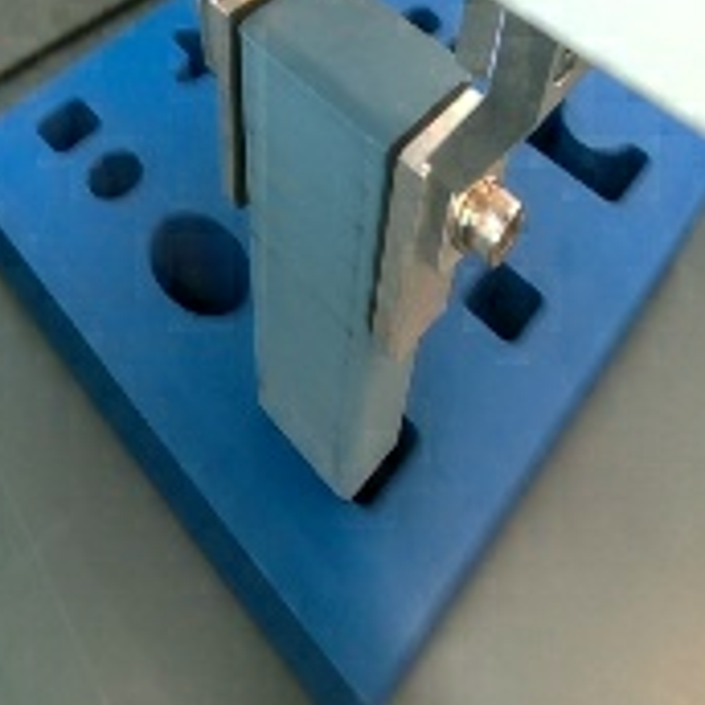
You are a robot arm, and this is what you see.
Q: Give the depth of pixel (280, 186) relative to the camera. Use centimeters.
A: 14.0
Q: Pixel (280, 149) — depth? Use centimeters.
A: 13.5
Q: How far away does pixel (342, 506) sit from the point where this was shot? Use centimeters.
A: 18.9
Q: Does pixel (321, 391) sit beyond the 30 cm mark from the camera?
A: No.
